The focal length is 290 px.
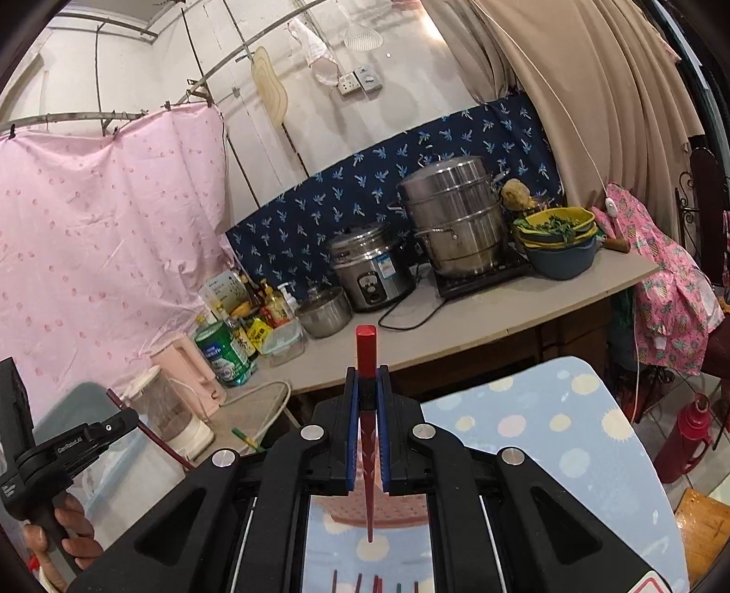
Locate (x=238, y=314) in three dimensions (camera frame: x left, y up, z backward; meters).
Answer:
(0.522, -0.073, -1.099)

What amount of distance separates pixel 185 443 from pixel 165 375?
0.182 metres

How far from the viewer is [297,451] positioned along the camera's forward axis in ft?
0.221

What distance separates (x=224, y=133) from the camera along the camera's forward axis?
43.84 inches

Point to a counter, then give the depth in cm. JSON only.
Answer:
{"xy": [482, 319], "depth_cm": 64.7}

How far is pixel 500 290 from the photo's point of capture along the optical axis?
72.7cm

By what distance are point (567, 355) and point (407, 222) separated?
765mm

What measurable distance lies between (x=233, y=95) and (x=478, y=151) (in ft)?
3.804

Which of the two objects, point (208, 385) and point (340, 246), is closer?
point (208, 385)

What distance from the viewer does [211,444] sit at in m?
0.557

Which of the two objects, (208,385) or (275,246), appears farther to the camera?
(275,246)

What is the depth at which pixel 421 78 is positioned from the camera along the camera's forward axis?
0.939 metres

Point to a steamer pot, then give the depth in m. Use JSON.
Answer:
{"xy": [452, 222], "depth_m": 0.700}

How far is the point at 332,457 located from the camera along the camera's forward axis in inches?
2.77

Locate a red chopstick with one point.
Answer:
(365, 351)

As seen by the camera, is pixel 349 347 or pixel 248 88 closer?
pixel 349 347

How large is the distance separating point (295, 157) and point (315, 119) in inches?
7.63

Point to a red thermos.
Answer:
(686,435)

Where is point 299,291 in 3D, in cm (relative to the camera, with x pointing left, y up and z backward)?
(30.7, 2.3, -133.0)

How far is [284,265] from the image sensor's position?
127.1cm

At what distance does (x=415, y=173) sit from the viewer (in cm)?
72.7
